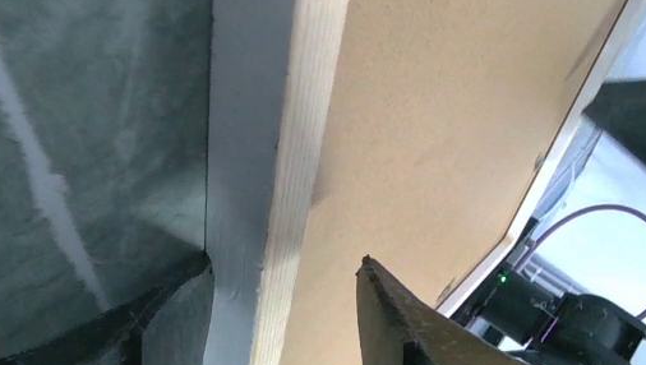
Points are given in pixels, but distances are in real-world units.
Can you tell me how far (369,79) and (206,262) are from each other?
0.228 feet

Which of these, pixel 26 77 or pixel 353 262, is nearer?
pixel 26 77

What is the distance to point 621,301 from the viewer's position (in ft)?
2.769

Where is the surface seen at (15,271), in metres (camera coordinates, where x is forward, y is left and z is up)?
(0.099, 0.057, -0.016)

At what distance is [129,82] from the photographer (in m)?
0.097

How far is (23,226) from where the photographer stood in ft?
0.311

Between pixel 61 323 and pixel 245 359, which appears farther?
pixel 245 359

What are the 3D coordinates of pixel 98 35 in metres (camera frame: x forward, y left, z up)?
(0.088, 0.036, 0.024)

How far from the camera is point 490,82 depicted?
24.4cm

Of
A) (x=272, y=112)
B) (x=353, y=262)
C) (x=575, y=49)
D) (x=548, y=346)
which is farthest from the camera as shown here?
(x=548, y=346)

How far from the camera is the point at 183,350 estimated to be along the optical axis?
0.390 ft

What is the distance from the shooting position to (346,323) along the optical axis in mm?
262

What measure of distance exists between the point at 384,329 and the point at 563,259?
0.877 metres

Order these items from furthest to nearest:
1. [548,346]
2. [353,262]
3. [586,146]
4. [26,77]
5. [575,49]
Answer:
[586,146] → [548,346] → [575,49] → [353,262] → [26,77]

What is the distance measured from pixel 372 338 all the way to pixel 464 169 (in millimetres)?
179

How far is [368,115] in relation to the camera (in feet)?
0.565

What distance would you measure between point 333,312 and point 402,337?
155 mm

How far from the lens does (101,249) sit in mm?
114

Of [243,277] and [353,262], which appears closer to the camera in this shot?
[243,277]

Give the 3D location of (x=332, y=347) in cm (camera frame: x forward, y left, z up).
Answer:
(26.4, -0.4, -8.0)

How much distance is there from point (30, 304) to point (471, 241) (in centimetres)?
31.6

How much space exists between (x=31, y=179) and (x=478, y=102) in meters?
0.197

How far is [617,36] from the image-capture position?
1.217 ft
